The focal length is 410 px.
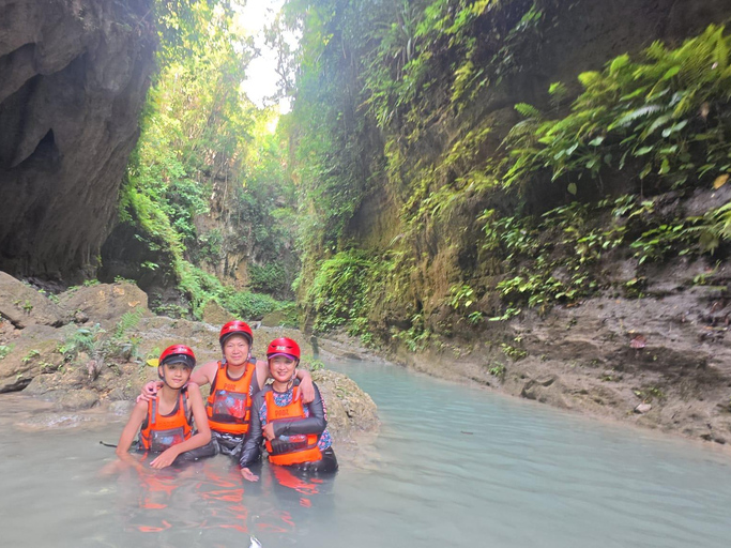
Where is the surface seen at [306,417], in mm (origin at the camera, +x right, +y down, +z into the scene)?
(-433, 1054, 3013)

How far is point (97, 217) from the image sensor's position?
39.9 ft

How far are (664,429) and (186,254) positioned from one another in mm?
25855

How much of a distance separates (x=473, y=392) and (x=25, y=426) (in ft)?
19.7

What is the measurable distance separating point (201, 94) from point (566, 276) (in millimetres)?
24472

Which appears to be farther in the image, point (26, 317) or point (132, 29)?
point (132, 29)

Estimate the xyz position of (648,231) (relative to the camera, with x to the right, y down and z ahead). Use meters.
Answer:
(3.67, -0.55, 5.43)

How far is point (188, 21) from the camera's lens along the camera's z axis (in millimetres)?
10327

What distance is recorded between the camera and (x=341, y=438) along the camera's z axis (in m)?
4.02

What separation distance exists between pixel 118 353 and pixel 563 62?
9.05 metres

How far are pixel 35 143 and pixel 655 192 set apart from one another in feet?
38.8

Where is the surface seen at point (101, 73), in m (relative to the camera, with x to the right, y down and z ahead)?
(-5.64, -4.28, 8.69)

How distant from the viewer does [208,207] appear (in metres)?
26.6

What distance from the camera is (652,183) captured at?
5602 mm

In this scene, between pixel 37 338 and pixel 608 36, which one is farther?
pixel 608 36

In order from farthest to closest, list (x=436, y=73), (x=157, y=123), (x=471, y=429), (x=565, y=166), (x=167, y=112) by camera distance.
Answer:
1. (x=167, y=112)
2. (x=157, y=123)
3. (x=436, y=73)
4. (x=565, y=166)
5. (x=471, y=429)

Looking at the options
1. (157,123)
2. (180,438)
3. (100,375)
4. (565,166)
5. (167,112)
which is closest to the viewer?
(180,438)

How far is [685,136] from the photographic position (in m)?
5.23

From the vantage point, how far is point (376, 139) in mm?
14323

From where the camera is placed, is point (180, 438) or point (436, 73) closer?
point (180, 438)

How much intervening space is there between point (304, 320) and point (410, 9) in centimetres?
1161

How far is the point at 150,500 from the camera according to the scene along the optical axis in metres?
2.35

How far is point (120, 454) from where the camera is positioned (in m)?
3.04
